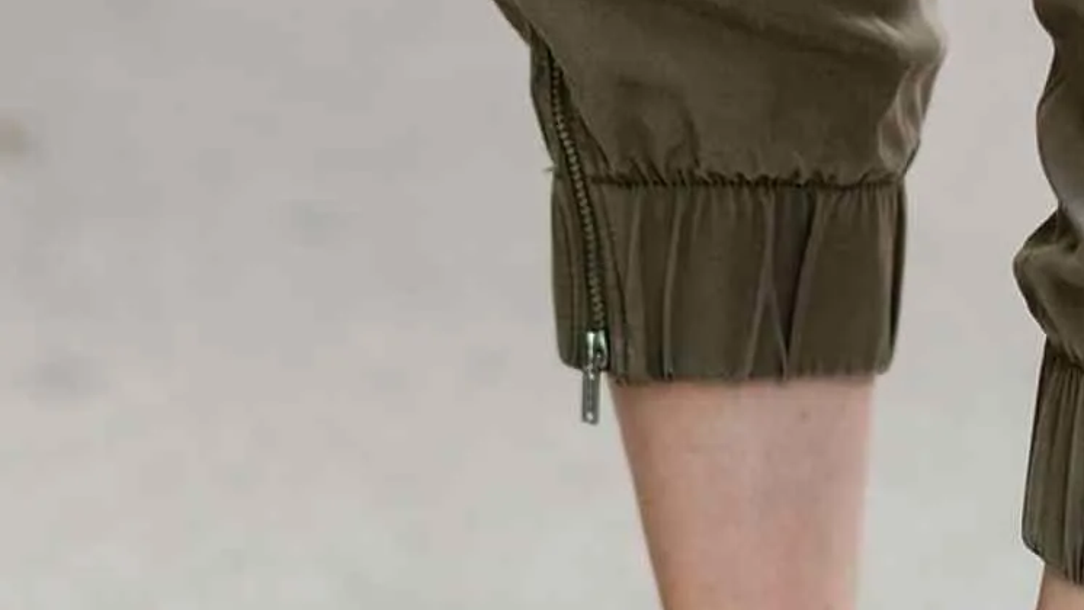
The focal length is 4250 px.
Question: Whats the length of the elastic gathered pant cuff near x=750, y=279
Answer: 11 cm.

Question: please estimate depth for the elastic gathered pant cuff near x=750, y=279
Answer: 133 cm.

